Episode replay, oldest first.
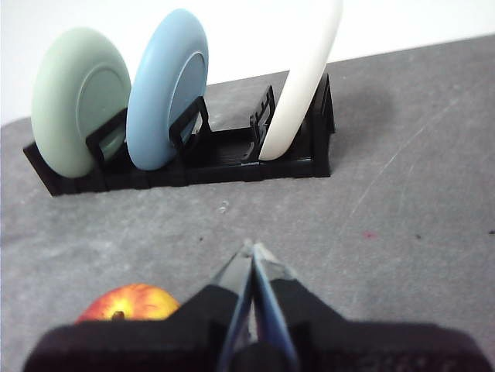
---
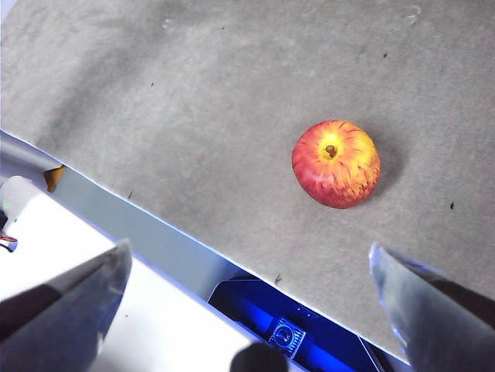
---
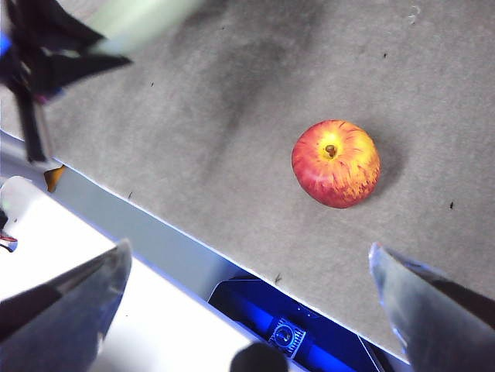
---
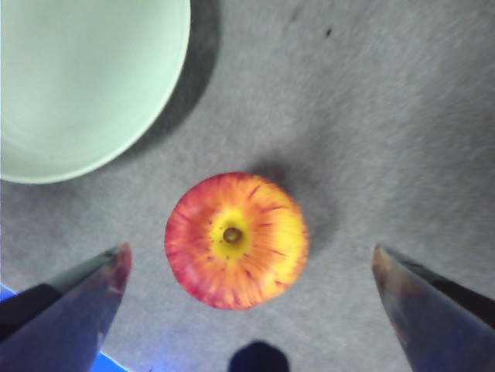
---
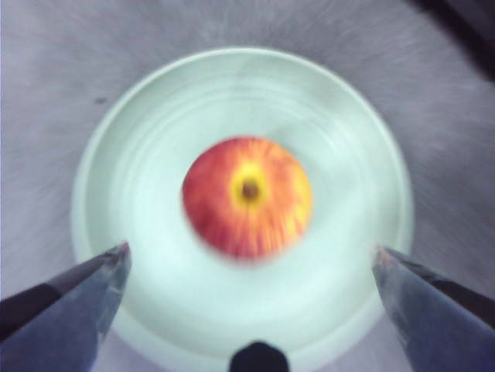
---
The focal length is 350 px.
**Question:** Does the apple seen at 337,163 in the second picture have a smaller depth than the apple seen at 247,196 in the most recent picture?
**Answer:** no

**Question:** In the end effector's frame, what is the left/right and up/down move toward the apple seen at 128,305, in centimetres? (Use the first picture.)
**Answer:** 7.6cm left; 7.3cm down

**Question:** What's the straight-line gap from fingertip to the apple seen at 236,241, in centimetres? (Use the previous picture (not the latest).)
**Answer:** 3.1cm

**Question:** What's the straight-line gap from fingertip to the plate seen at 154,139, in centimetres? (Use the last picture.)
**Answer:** 13.9cm

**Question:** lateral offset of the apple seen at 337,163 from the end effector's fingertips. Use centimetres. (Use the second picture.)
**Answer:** 6.5cm right

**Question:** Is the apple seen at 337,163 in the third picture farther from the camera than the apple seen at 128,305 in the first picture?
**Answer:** yes

